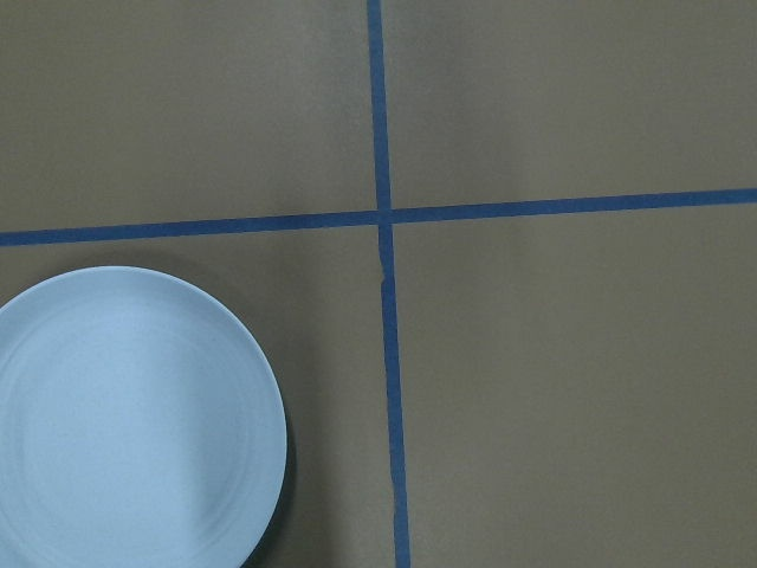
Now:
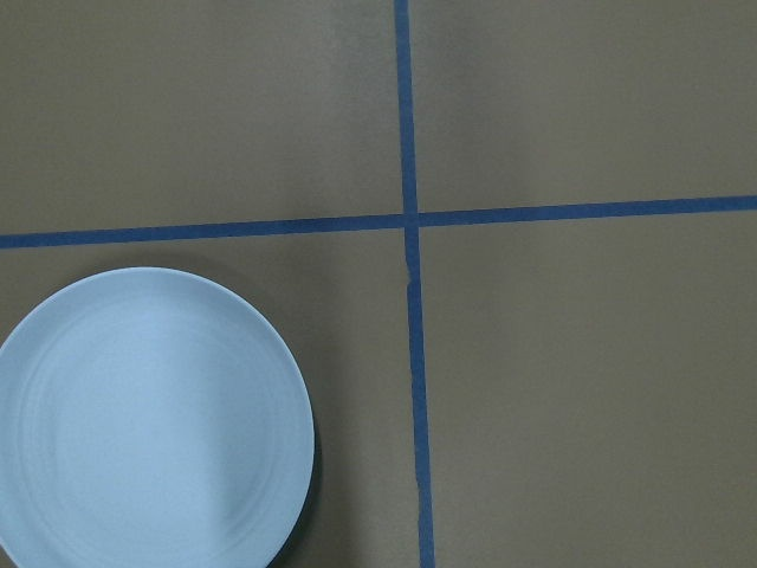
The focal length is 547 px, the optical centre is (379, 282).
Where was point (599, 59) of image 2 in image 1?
[572, 54]
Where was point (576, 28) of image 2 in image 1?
[549, 23]
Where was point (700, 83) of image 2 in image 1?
[673, 78]
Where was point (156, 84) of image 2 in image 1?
[125, 80]
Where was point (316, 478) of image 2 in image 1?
[290, 478]
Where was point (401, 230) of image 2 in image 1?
[375, 226]
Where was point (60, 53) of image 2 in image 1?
[27, 49]
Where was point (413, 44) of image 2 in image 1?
[386, 39]
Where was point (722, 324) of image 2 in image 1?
[696, 319]
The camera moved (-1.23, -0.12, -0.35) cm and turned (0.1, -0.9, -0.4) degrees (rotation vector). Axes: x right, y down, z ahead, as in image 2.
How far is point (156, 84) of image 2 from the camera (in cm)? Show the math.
Match in image 1: (125, 80)
Lens distortion: small
Without the rotation = (125, 80) rotated by (-0.1, 0.9, 0.4) degrees = (137, 81)
Disparity in x = 137 - 156 = -19 px
Pixels from centre = 137 - 379 = -242 px
Depth = (focal length * move right - pixels from centre * move ahead) / disparity = (547 * (-1.23) - (-242) * (-0.35)) / (-19) = (-672.81 - 84.7) / (-19) = -757.51 / (-19) = 39.9 cm
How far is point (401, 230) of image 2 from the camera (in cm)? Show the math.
Match in image 1: (375, 226)
Lens distortion: small
Without the rotation = (375, 226) rotated by (-0.1, 0.9, 0.4) degrees = (384, 227)
Disparity in x = 384 - 401 = -17 px
Pixels from centre = 384 - 379 = 5 px
Depth = (focal length * move right - pixels from centre * move ahead) / disparity = (547 * (-1.23) - 5 * (-0.35)) / (-17) = (-672.81 - (-1.75)) / (-17) = -671.06 / (-17) = 39.5 cm
